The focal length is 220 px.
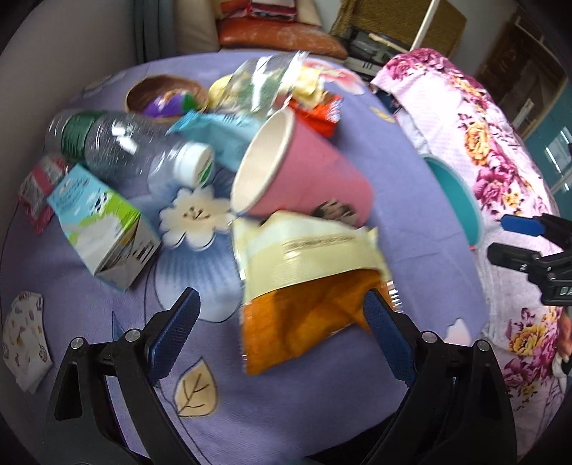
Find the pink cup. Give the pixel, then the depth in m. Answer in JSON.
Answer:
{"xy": [304, 168], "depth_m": 0.114}

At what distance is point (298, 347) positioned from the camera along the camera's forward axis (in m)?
0.122

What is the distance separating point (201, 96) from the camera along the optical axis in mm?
213

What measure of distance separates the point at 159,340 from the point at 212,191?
137mm

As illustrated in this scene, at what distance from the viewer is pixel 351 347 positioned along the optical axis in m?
0.143

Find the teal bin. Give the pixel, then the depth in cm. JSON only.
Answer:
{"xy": [461, 200], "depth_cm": 39.6}

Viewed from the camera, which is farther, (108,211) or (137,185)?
(137,185)

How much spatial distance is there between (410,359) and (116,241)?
0.149 m

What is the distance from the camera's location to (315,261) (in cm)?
11.1

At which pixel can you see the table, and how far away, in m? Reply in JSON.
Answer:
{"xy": [286, 411], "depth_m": 0.114}

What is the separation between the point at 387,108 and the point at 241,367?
83.7 centimetres

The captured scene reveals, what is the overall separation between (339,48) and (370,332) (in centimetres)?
117.9

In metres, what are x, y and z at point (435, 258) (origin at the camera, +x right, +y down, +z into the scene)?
(0.170, 0.028, 0.195)

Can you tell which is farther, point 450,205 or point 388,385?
point 450,205

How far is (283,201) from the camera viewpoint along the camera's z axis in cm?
12.1

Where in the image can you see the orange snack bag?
(307, 286)

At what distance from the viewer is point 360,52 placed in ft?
3.699

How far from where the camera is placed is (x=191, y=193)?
17.4cm

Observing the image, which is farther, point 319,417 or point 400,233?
point 400,233

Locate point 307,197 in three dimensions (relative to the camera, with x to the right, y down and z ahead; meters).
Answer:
(0.016, -0.020, 0.122)

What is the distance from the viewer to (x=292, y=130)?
0.352 ft
